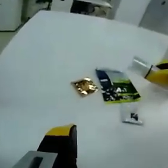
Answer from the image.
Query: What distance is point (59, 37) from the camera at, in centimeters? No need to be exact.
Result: 58 centimeters
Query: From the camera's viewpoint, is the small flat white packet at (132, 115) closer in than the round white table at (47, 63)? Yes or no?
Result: yes
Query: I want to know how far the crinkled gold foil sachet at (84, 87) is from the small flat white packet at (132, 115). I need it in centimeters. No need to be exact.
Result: 15 centimeters
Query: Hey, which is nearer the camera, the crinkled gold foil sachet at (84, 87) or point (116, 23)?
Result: the crinkled gold foil sachet at (84, 87)
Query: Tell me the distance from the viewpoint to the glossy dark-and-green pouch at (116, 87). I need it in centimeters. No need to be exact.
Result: 37 centimeters
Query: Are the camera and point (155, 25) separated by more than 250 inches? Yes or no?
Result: no
